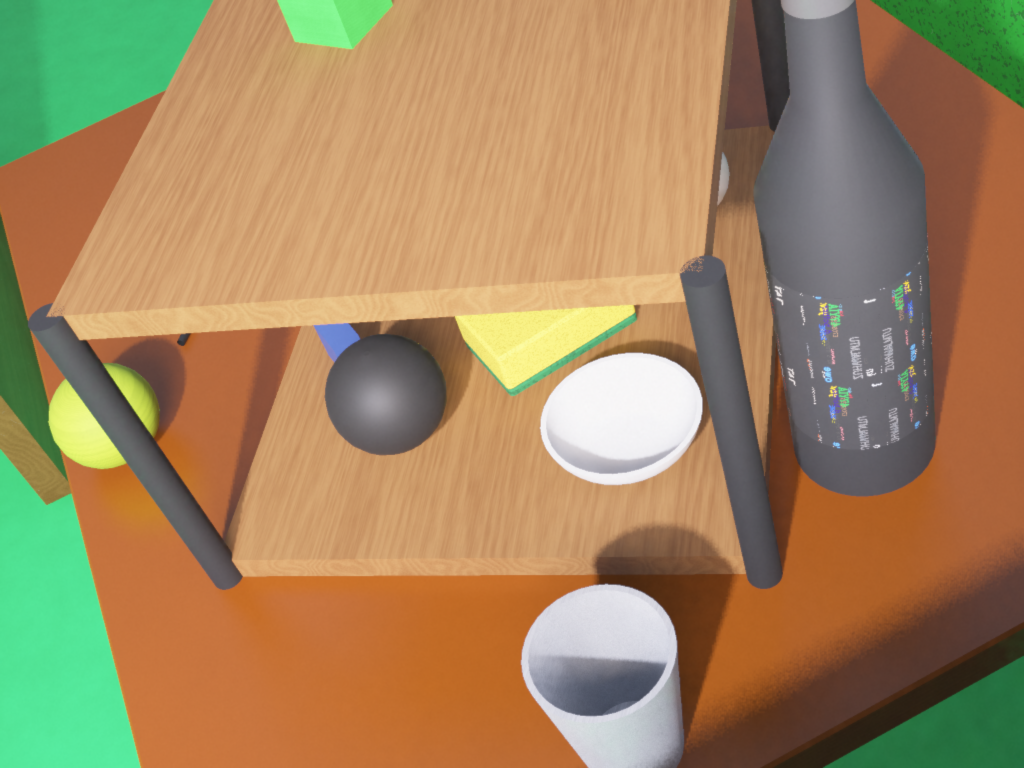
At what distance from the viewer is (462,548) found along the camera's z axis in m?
0.75

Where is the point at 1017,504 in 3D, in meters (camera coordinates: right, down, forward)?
(0.260, 0.062, 0.700)

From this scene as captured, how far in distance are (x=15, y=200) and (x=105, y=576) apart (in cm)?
44.3

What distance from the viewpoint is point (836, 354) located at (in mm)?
649

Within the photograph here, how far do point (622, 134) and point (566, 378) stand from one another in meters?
0.19

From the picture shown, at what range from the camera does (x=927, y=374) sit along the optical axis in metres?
0.68

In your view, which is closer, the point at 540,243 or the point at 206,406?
the point at 540,243

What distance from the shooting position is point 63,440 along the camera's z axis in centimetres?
85.1

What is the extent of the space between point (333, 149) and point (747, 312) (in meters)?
0.28

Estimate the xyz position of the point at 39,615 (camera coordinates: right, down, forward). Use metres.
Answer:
(-0.605, 0.296, 1.744)

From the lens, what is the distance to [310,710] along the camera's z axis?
724mm

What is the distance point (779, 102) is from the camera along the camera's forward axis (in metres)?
0.90

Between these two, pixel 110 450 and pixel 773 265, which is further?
pixel 110 450

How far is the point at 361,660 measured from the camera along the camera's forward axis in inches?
29.03

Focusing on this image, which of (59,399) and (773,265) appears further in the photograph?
(59,399)

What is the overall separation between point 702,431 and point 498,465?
0.12 meters

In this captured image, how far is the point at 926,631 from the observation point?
66.5 centimetres
